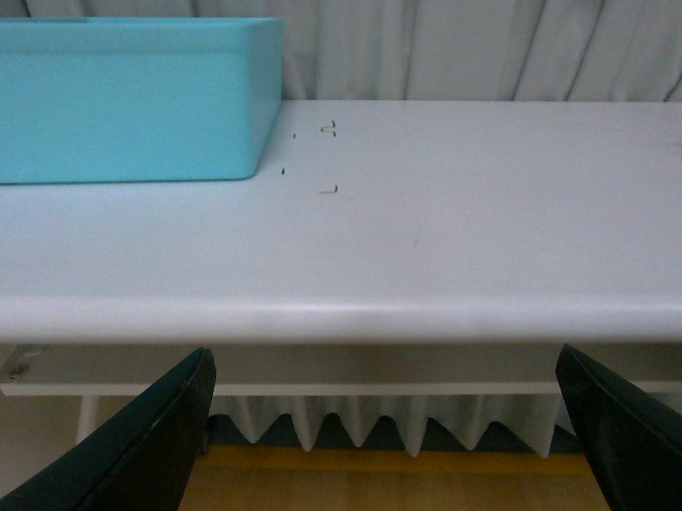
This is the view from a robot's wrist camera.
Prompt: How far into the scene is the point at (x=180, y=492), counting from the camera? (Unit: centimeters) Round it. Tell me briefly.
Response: In this image, the depth of the point at (x=180, y=492) is roughly 9 centimeters.

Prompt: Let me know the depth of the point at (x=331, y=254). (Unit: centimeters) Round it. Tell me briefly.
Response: Relative to the camera, the point at (x=331, y=254) sits at a depth of 27 centimeters.

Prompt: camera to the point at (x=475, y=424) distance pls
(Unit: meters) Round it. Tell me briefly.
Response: From the viewpoint of this photo, the point at (x=475, y=424) is 0.84 meters away.

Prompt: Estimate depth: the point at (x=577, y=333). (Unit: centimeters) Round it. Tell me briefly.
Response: From where the picture was taken, the point at (x=577, y=333) is about 23 centimeters away.

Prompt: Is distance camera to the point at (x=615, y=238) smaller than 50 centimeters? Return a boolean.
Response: True

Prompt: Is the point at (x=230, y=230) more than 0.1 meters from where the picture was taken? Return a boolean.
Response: True

